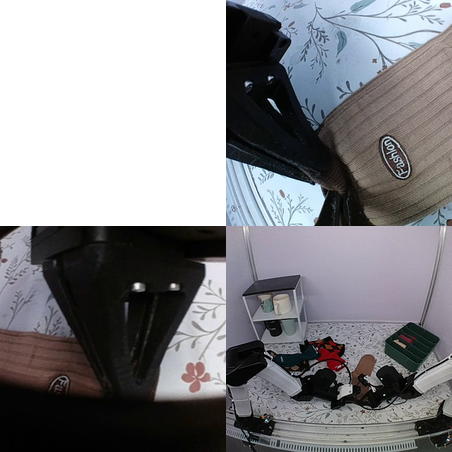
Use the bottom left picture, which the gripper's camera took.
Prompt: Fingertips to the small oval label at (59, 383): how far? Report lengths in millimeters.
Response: The fingertips are 47 mm from the small oval label at (59, 383).

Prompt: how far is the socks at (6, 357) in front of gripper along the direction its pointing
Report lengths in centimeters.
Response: About 4.9 cm along the axis.

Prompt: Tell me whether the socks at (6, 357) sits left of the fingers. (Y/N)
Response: Y

